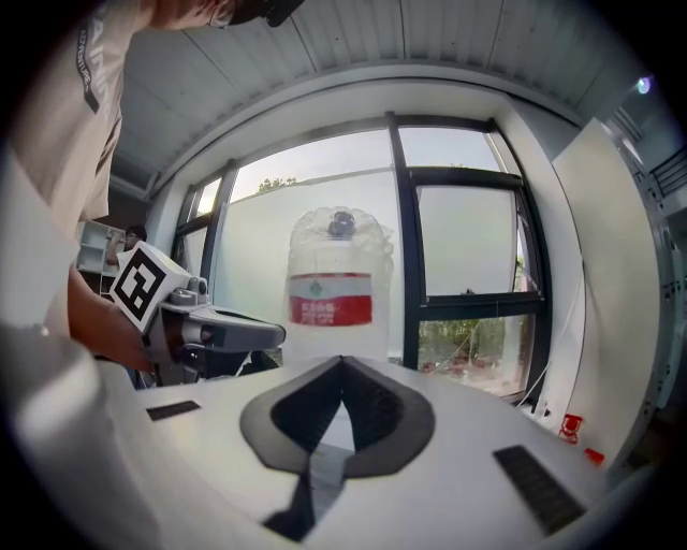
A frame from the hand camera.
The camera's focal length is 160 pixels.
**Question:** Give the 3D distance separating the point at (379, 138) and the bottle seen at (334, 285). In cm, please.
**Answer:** 137.7 centimetres

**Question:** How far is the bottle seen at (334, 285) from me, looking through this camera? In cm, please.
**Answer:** 29.2 centimetres

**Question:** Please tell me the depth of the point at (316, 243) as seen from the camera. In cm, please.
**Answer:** 31.5 centimetres

